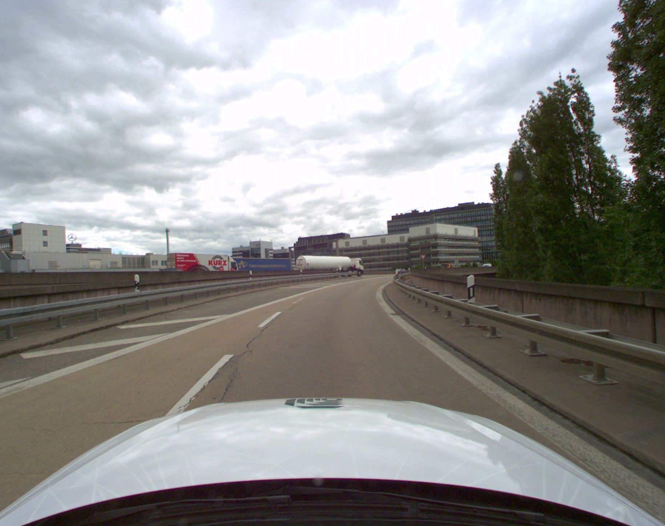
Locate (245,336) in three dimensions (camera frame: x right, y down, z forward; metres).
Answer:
(-1.95, 1.61, 7.66)

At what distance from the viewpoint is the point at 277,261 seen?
66917mm

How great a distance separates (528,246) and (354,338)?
1170 inches

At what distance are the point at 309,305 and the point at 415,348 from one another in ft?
25.6

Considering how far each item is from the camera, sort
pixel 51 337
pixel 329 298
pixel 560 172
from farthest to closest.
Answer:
pixel 560 172 → pixel 329 298 → pixel 51 337

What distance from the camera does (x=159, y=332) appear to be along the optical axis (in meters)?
8.06

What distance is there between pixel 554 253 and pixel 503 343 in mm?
18266

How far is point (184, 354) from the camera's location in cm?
600

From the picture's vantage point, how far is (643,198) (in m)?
11.1

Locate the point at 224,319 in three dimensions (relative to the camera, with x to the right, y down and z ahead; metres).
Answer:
(-3.26, 1.67, 10.26)

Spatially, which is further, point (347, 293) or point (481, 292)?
point (347, 293)

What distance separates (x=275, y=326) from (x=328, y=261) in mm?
46378

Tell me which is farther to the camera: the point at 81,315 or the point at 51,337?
the point at 81,315

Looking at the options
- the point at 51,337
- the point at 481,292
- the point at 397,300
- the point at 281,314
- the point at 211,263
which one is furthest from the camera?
the point at 211,263

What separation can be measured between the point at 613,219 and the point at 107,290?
57.3ft

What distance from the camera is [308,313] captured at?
38.5 feet

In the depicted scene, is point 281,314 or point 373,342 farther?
point 281,314

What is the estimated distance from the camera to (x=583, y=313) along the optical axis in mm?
6096

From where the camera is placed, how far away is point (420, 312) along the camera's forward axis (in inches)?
439

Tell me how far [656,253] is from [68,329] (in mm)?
15554

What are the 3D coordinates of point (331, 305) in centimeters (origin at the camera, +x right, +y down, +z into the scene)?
(-12, 169, 1426)

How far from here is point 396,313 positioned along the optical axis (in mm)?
11872

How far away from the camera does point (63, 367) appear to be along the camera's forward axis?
5.09m
